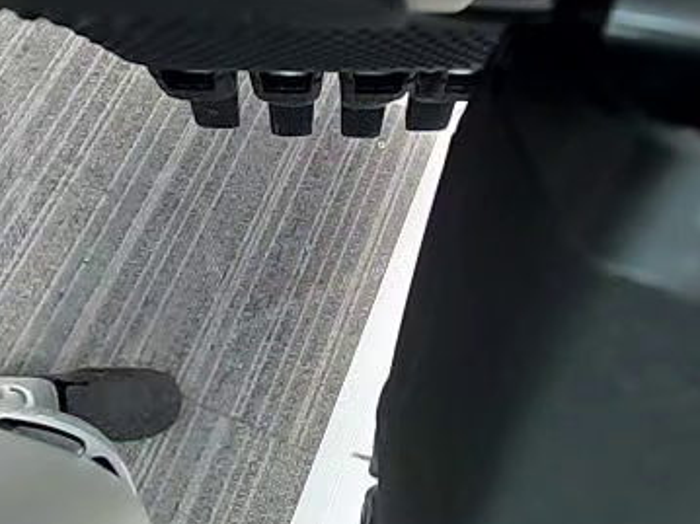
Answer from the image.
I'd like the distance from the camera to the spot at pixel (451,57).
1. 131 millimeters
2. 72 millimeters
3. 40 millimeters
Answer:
2
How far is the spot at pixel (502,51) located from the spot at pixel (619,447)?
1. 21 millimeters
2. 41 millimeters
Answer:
2
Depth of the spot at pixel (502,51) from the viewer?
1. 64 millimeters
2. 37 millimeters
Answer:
1
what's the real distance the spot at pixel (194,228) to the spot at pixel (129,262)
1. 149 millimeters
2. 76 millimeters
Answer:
2
